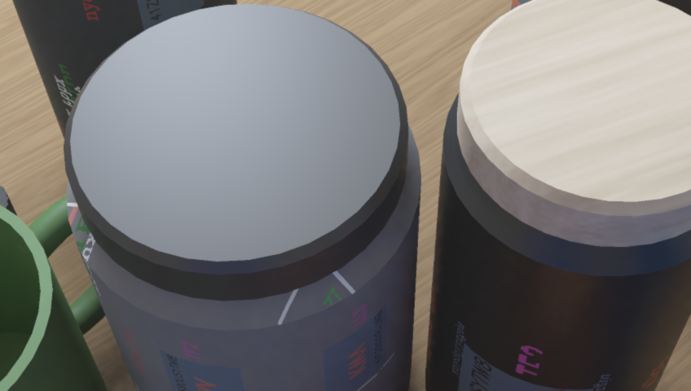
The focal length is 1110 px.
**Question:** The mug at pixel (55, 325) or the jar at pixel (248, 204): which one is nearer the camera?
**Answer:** The jar

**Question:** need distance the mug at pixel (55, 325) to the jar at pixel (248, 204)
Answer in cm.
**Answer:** About 7.6 centimeters

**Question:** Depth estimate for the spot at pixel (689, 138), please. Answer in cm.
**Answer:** About 22.2 centimeters

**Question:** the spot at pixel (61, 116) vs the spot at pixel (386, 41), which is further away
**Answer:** The spot at pixel (386, 41)

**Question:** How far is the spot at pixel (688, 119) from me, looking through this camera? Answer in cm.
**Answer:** About 22.5 centimeters

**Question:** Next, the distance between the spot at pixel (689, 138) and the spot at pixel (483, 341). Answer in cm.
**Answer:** About 7.6 centimeters

